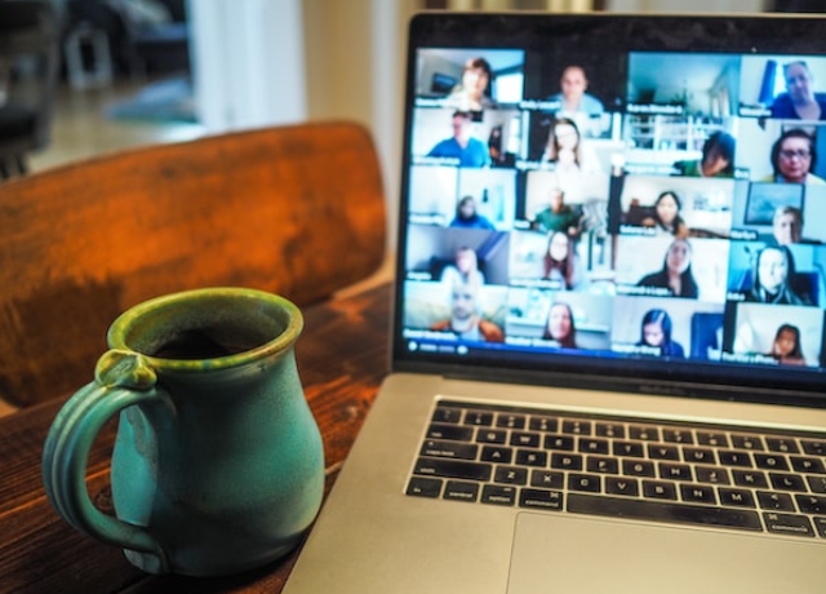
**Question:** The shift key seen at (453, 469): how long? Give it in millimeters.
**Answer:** around 38 mm

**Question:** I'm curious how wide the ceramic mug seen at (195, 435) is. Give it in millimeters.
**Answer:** around 114 mm

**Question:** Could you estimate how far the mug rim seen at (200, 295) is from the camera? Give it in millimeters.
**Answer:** around 600 mm

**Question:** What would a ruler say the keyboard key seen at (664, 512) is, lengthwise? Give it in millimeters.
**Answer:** around 90 mm

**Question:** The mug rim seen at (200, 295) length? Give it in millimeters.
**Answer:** around 85 mm

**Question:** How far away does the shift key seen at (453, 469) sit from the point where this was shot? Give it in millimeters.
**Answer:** around 637 mm

